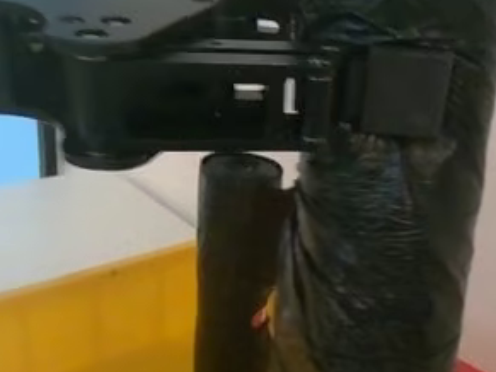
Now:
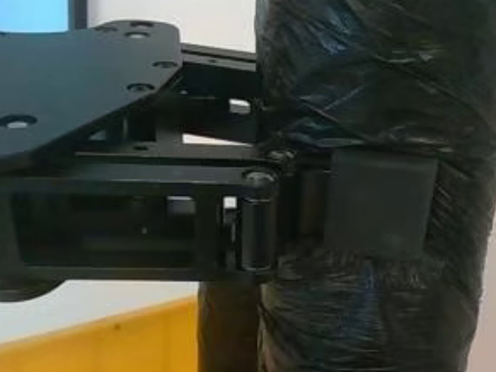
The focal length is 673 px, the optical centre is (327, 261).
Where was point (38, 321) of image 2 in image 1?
[28, 277]
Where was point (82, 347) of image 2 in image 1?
[82, 292]
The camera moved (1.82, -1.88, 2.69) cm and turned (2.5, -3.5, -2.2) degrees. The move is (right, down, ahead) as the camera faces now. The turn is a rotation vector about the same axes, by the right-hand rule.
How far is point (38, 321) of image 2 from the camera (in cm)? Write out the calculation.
Same point in image 1: (28, 277)
Lens distortion: small
Corrected for the turn = (28, 277) rotated by (-2.5, 3.5, 2.2) degrees = (75, 295)
Disparity in x = 75 - 38 = 37 px
Pixels from centre = 75 - 327 = -252 px
Depth = (focal length * move right - pixels from centre * move ahead) / disparity = (673 * 1.82 - (-252) * 2.69) / 37 = (1224.86 - (-677.88)) / 37 = 1902.74 / 37 = 51.4 cm
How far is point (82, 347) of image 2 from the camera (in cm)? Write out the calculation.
Same point in image 1: (82, 292)
Lens distortion: small
Corrected for the turn = (82, 292) rotated by (-2.5, 3.5, 2.2) degrees = (125, 312)
Disparity in x = 125 - 82 = 43 px
Pixels from centre = 125 - 327 = -202 px
Depth = (focal length * move right - pixels from centre * move ahead) / disparity = (673 * 1.82 - (-202) * 2.69) / 43 = (1224.86 - (-543.38)) / 43 = 1768.24 / 43 = 41.1 cm
